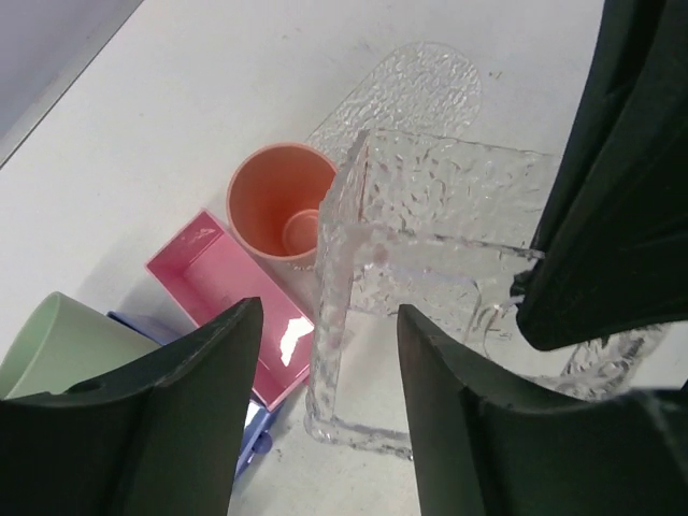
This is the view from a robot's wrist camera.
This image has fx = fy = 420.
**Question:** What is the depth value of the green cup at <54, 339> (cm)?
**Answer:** It's roughly 27.2 cm from the lens.

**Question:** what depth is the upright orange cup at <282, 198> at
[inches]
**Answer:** Estimated at 15.1 in.

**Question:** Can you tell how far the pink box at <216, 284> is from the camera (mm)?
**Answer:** It's roughly 425 mm from the lens.

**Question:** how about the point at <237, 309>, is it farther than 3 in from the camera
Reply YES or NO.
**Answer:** YES.

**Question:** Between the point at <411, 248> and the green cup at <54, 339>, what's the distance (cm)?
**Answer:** That's roughly 26.7 cm.

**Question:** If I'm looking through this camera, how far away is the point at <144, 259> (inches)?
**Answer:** 17.3 in.

